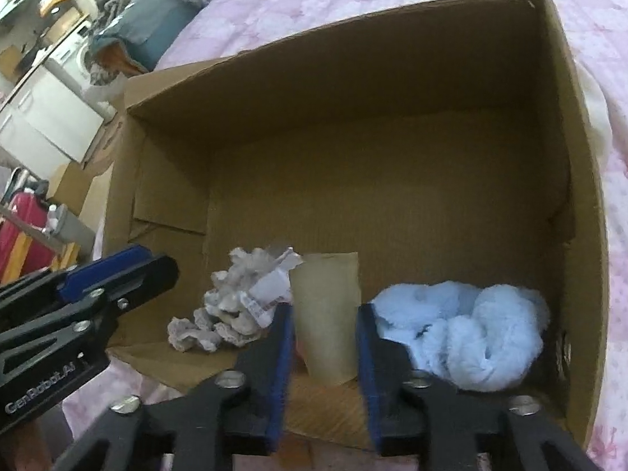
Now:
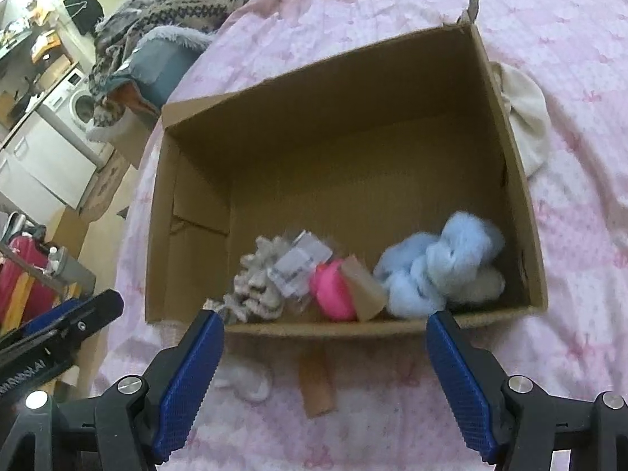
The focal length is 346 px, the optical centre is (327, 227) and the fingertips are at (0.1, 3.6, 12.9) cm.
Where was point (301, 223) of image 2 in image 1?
[292, 232]
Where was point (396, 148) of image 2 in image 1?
[418, 147]
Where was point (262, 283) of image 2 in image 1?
[235, 308]
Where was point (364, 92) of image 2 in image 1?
[379, 71]
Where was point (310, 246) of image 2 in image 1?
[295, 270]
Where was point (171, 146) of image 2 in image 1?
[134, 129]
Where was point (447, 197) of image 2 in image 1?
[478, 224]
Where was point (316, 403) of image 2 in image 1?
[289, 457]
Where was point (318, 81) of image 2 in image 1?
[329, 49]
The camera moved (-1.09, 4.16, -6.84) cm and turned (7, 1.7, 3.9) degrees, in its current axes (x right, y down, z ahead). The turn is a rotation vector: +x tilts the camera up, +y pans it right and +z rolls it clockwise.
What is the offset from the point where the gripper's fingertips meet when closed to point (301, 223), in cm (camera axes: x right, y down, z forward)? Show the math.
In image 1: (292, 232)
Lens distortion: small
Without the rotation = (292, 232) rotated by (-7, -1.7, -3.9) degrees = (283, 277)
Parallax in y = 277 - 223 = 54 px
Pixels from centre = 277 - 227 = 50 px
Depth = (focal length * move down - pixels from centre * move ahead) / parallax = (346 * 4.16 - 50 * (-6.84)) / 54 = (1439.36 - (-342)) / 54 = 1781.36 / 54 = 33.0 cm
Right of the camera = (x - centre x) * depth / focal length = (301 - 327) * 33.0 / 346 = -2.5 cm
Down from the camera = (y - centre y) * depth / focal length = (223 - 227) * 33.0 / 346 = -0.4 cm
Offset = (right, down, depth) - fingertips = (-2.5, -0.4, 33.0) - (0.1, 3.6, 12.9) = (-2.6, -4.0, 20.1) cm
Would closing now pinch that exact spot? no
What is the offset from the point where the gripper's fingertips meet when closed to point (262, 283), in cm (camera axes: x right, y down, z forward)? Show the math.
In image 1: (235, 308)
Lens distortion: small
Without the rotation = (235, 308) rotated by (-7, -1.7, -3.9) degrees = (228, 362)
Parallax in y = 362 - 283 = 79 px
Pixels from centre = 362 - 227 = 135 px
Depth = (focal length * move down - pixels from centre * move ahead) / parallax = (346 * 4.16 - 135 * (-6.84)) / 79 = (1439.36 - (-923.4)) / 79 = 2362.76 / 79 = 29.9 cm
Right of the camera = (x - centre x) * depth / focal length = (262 - 327) * 29.9 / 346 = -5.6 cm
Down from the camera = (y - centre y) * depth / focal length = (283 - 227) * 29.9 / 346 = 4.8 cm
Offset = (right, down, depth) - fingertips = (-5.6, 4.8, 29.9) - (0.1, 3.6, 12.9) = (-5.7, 1.2, 17.0) cm
Would closing now pinch that exact spot? no
